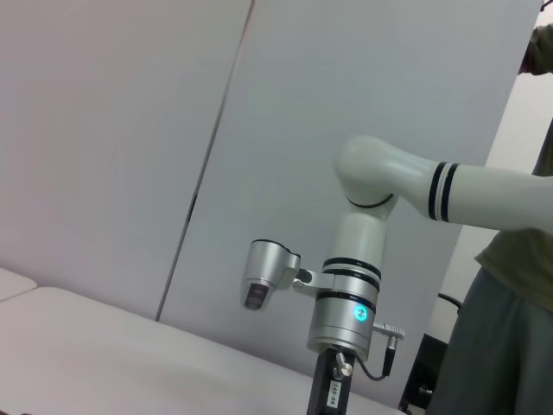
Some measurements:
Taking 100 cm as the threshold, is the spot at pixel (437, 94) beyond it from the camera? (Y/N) N
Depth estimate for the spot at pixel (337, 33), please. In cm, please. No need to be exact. 75 cm
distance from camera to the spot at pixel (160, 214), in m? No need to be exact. 0.80 m
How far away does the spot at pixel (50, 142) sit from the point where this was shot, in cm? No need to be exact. 80 cm
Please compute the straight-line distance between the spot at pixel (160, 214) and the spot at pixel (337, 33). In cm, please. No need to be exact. 37 cm
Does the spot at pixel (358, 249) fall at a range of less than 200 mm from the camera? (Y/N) N
